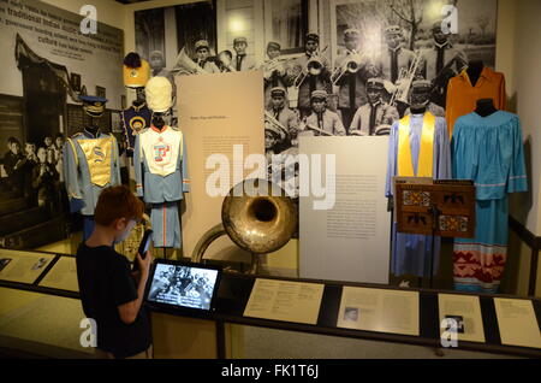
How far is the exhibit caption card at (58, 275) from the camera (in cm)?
244.9
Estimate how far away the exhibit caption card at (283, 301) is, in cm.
198.7
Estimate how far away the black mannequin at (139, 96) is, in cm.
514.1
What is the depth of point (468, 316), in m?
1.796
